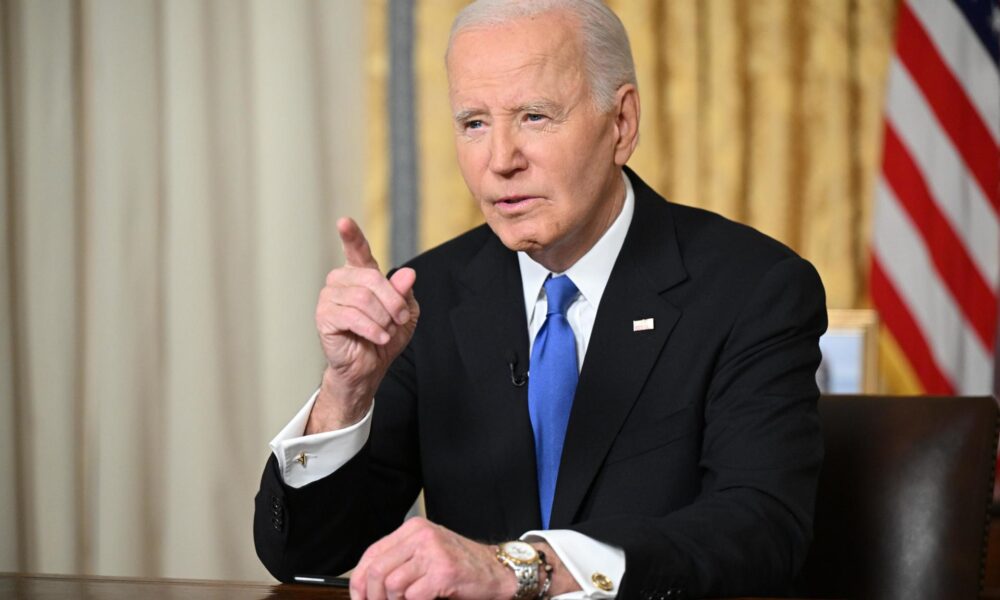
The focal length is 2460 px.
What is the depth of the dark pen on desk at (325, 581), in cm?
347.1
